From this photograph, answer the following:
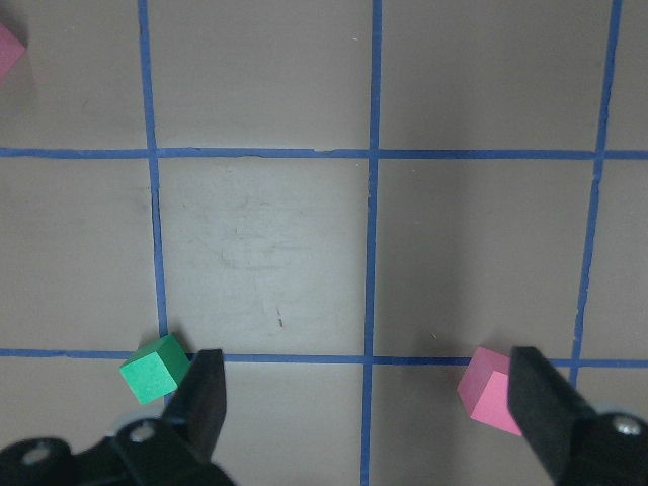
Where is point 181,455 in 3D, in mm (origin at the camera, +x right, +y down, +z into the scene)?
(-29, 41, 92)

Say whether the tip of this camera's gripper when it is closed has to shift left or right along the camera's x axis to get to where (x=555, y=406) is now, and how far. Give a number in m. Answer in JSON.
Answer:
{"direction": "right", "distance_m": 0.042}

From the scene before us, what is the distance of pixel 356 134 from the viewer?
50.4 centimetres

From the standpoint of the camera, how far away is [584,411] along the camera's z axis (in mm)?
108

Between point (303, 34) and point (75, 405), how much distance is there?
20.01 inches

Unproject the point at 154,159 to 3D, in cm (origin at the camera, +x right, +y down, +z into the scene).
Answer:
(-19.3, -9.0, 51.5)

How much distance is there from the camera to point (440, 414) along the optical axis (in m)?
0.564

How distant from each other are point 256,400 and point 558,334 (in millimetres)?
360

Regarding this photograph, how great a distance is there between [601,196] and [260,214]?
371mm

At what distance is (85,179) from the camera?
0.522m

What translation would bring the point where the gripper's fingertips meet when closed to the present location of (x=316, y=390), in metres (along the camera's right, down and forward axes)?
(-0.030, 0.138, 0.403)

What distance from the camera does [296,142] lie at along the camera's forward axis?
50.7cm

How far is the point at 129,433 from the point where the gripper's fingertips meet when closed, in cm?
8.2

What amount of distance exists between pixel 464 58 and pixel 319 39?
0.492ft

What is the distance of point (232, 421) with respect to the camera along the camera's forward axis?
1.883 feet

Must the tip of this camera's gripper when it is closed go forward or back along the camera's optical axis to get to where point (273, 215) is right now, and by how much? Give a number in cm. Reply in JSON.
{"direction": "forward", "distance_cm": 36.4}

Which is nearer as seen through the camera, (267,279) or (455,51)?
(455,51)

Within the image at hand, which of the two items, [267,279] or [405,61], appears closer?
[405,61]

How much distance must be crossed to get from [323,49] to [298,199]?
0.520ft

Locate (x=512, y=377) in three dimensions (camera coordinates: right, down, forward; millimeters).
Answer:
(54, 40, 141)

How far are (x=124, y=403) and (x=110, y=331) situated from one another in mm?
93

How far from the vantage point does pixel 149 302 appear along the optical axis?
1.795 feet

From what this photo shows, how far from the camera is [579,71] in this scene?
48.6 cm

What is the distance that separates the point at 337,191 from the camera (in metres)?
0.517

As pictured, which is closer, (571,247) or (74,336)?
(571,247)
